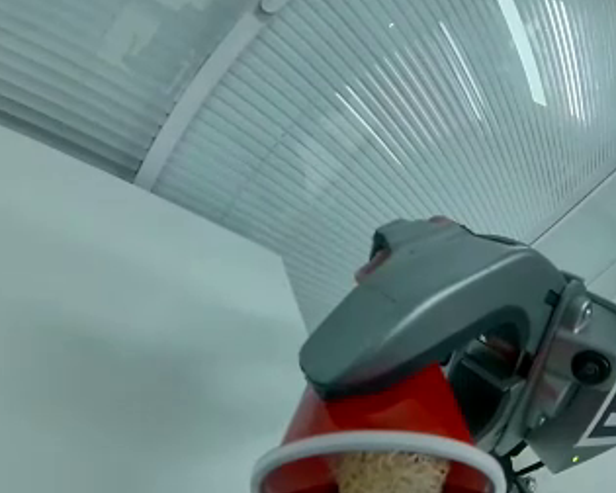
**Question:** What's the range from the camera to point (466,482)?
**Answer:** Roughly 2.4 in

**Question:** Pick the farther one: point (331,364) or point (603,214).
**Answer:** Point (603,214)

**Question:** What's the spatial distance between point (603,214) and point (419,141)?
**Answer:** Roughly 41.5 in

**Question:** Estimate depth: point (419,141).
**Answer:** Roughly 24.1 in

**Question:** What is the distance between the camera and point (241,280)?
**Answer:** Roughly 18.0 in

